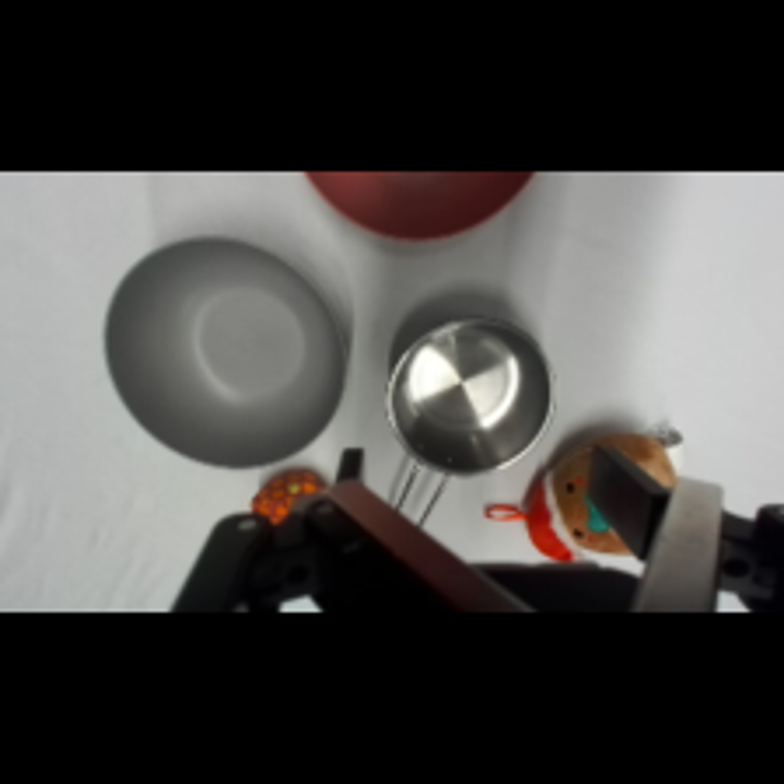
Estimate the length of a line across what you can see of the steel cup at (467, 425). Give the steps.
Real size ≈ 12.6 cm
Endpoints: (417, 346), (496, 470)
Size in pixels = √((496 - 417)² + (470 - 346)²) = 147 px
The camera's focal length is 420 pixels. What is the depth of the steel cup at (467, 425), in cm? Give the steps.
Distance = focal length × real size / size in pixels = 420 × 12.6 / 147 = 36.0 cm
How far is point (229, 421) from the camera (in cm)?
36.6
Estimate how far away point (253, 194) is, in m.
0.331
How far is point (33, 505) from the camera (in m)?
0.416
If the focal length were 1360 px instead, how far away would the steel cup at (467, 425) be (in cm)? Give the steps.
Distance = focal length × real size / size in pixels = 1360 × 12.6 / 147 = 116.6 cm
